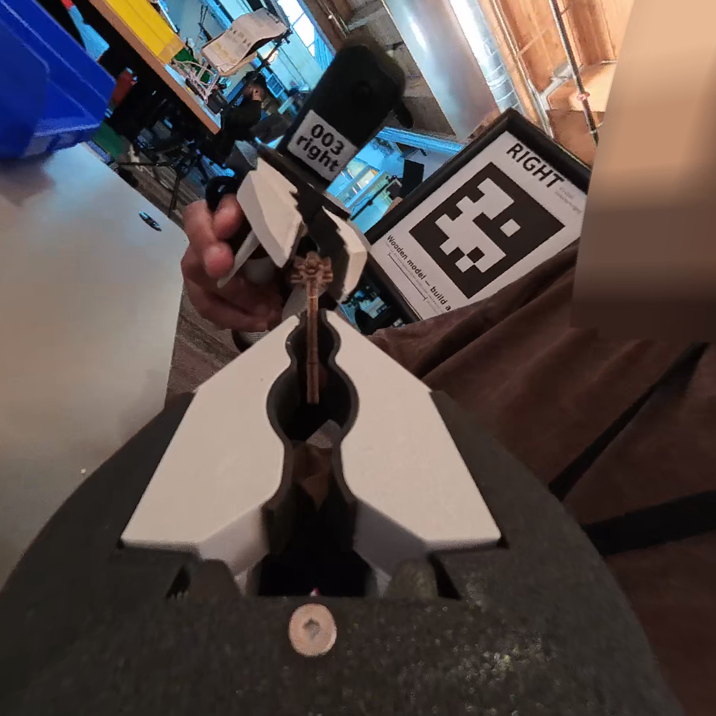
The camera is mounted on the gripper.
spatial distance the framed sign at (482, 226) to the point at (284, 22) (metres): 2.41
closer: the framed sign at (482, 226) or the point at (565, 70): framed sign at (482, 226)
the point at (237, 105) camera range (metres): 3.17
the point at (284, 22) range from camera (metres): 2.18
estimated 3D distance, the point at (715, 451) to the point at (70, 243) (metres): 0.48
the point at (214, 73) distance from lens (metres): 2.11
